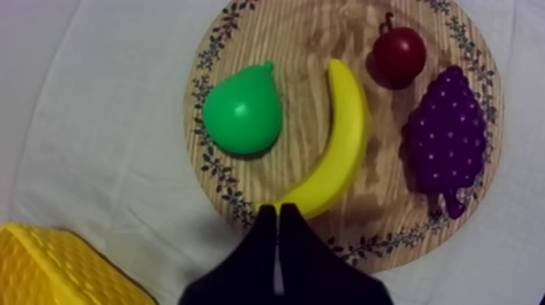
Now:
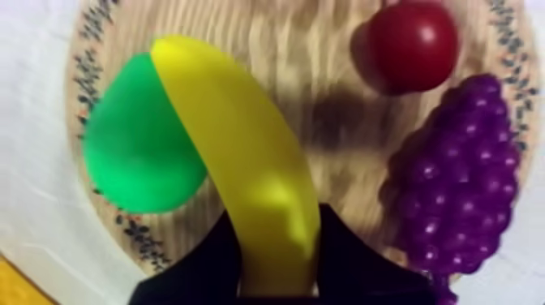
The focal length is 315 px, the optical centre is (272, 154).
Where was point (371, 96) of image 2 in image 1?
[383, 92]
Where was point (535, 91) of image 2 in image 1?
[492, 72]
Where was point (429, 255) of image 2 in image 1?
[435, 175]
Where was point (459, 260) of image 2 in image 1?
[456, 173]
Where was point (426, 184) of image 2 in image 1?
[422, 129]
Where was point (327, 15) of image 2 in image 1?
[350, 48]
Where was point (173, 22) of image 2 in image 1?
[260, 58]
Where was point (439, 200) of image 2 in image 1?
[432, 137]
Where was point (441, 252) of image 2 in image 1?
[442, 172]
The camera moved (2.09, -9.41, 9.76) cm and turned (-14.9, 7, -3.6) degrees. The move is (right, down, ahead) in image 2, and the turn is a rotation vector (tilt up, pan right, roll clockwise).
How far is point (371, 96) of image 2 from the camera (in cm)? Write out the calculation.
Same point in image 1: (383, 92)
Lens distortion: too large to triangulate
Depth by eye ≈ 18.0 cm
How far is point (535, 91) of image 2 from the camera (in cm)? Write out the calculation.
Same point in image 1: (492, 72)
Lens distortion: too large to triangulate
Depth by eye ≈ 15.6 cm
